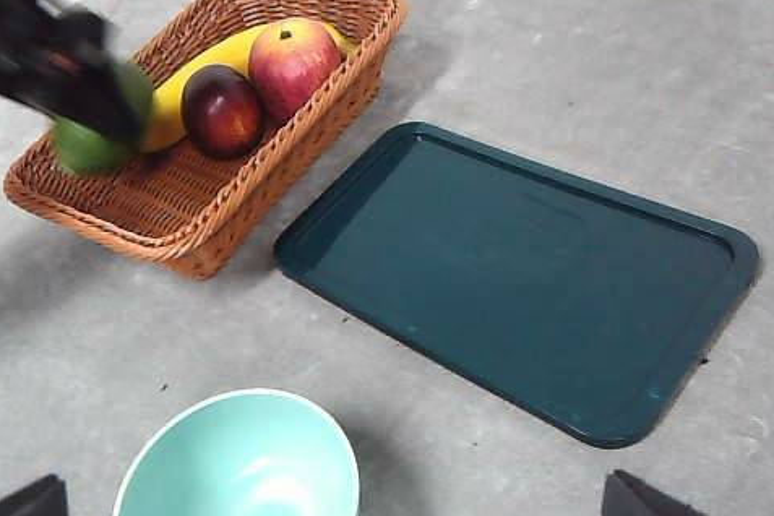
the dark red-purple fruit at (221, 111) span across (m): 0.056
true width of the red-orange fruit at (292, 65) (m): 0.066
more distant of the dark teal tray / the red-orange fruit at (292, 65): red-orange fruit
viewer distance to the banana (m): 0.582
